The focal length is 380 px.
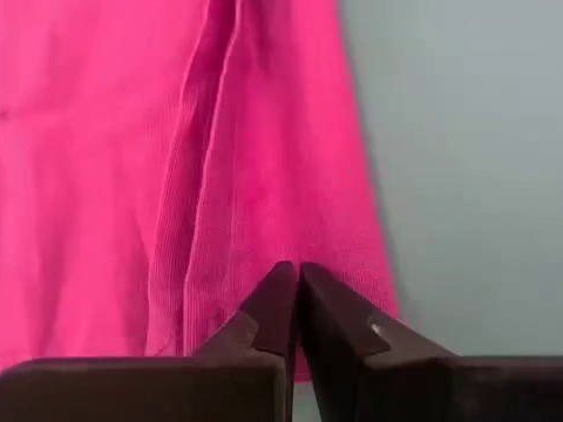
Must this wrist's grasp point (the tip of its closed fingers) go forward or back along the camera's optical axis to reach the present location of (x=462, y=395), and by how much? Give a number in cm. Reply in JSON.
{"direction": "back", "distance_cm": 7.3}

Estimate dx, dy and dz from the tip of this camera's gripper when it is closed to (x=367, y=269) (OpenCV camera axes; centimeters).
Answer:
(2.1, -0.3, 0.1)

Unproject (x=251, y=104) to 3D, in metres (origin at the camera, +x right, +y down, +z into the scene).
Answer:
(-0.011, -0.037, 0.133)

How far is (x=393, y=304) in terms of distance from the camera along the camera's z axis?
0.108 metres

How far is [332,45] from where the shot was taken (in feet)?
0.430

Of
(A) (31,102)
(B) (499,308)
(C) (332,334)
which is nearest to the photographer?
(C) (332,334)

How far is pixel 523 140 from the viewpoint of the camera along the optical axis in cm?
11.5

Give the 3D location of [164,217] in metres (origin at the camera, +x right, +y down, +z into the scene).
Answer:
(-0.041, 0.002, 0.129)

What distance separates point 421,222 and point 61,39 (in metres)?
0.160

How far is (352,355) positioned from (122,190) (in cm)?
11.1

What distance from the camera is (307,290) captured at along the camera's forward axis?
0.089 meters

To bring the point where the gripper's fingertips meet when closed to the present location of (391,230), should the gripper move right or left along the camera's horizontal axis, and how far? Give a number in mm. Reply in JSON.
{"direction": "right", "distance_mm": 28}

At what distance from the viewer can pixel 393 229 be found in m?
0.114

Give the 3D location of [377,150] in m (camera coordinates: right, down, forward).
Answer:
(0.030, -0.019, 0.123)

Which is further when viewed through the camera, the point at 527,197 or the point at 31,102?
the point at 31,102

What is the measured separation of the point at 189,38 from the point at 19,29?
0.289ft

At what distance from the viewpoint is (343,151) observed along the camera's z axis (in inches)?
4.87

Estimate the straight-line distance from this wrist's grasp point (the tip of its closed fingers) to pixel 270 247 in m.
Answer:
0.016

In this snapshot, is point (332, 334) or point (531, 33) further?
point (531, 33)

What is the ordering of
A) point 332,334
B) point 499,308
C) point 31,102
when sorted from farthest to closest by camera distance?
point 31,102, point 499,308, point 332,334

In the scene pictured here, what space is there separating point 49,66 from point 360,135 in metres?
0.133

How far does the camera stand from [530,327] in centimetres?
10.0

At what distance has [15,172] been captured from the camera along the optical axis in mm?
150

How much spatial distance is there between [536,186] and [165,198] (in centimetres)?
11.4

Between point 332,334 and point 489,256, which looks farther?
point 489,256

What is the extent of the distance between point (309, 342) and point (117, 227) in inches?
3.41

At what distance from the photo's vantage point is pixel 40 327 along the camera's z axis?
13.6cm
